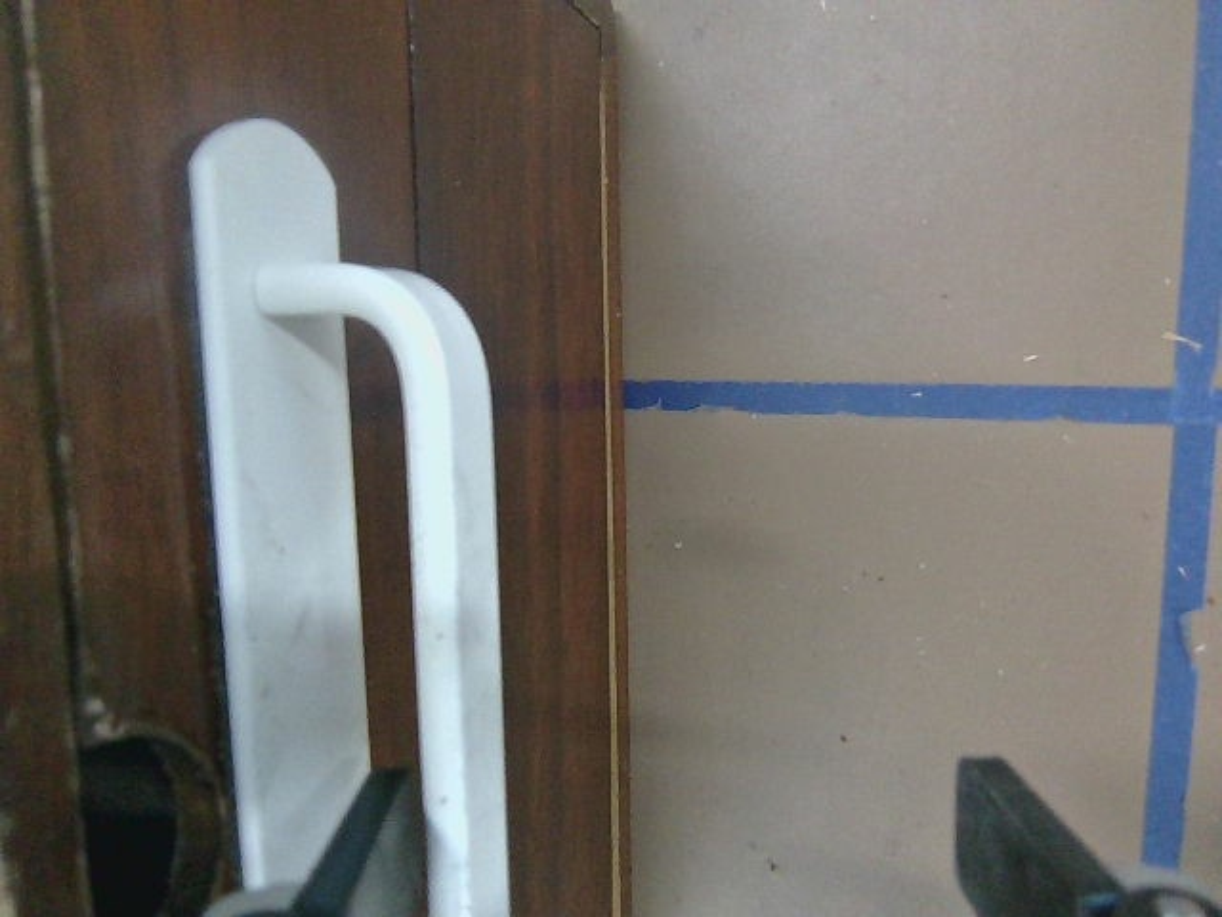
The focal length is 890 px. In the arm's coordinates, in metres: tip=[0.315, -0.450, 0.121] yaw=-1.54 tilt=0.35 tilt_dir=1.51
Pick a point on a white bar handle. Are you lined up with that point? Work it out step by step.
White bar handle: pixel (453, 574)
Going straight down, the gripper lands at: (793, 618)
Offset right in the image ≈ -0.020 m
Offset up in the image ≈ 0.046 m
Image right, in the arm's axes = (cos(yaw), sin(yaw)) = (cos(-1.54), sin(-1.54)) = (0.031, -1.000)
Image up, in the arm's axes = (-sin(yaw), cos(yaw)) = (1.000, 0.031)
Move = offset right · image right + offset up · image up = -0.020 · (0.031, -1.000) + 0.046 · (1.000, 0.031) = (0.045, 0.021) m
New position = tip + move = (0.315, -0.450) + (0.045, 0.021) = (0.360, -0.429) m
Distance to move = √(0.045² + 0.021²) = 0.050 m
Lined up (within 0.02 m)? 0.050 ≥ 0.02, so no
